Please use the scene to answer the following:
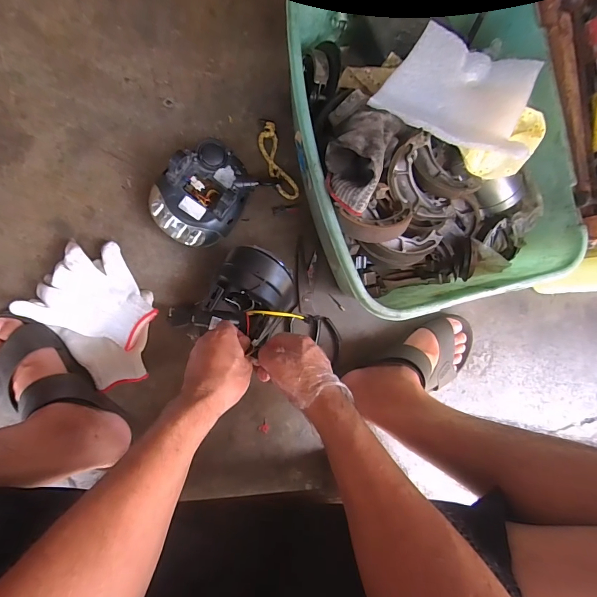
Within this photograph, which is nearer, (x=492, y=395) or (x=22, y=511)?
(x=22, y=511)

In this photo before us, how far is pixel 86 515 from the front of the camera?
242 millimetres

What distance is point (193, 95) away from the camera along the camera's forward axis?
55.6 centimetres

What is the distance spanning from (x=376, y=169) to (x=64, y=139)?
0.461 metres

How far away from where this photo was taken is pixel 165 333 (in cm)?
54.2

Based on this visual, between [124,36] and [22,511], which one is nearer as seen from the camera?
[22,511]

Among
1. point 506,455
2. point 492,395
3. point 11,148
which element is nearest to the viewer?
point 506,455

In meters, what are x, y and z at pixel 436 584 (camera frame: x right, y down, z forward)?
(0.091, 0.189, 0.236)

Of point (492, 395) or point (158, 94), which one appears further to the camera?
point (492, 395)

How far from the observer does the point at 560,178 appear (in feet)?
1.615

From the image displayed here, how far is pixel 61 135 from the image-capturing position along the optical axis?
52.2cm

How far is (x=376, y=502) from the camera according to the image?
28.4 cm

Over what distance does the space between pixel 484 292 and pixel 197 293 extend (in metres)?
0.401

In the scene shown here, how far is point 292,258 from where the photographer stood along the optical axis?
56.9 centimetres

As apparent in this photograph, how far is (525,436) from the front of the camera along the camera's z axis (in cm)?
34.8

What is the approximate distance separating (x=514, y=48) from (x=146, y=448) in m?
0.684

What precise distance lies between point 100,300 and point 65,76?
0.341 meters

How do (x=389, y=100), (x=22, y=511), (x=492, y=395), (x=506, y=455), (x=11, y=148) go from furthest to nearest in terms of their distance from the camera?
(x=492, y=395) > (x=11, y=148) > (x=389, y=100) > (x=506, y=455) > (x=22, y=511)

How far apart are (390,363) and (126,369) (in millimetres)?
378

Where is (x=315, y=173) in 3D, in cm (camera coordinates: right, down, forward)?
(2.0, -14.5, 41.5)

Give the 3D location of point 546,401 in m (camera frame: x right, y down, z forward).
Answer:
(0.466, 0.194, 0.670)

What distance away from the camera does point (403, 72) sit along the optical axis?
0.451 meters

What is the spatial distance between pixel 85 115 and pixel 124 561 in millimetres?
571
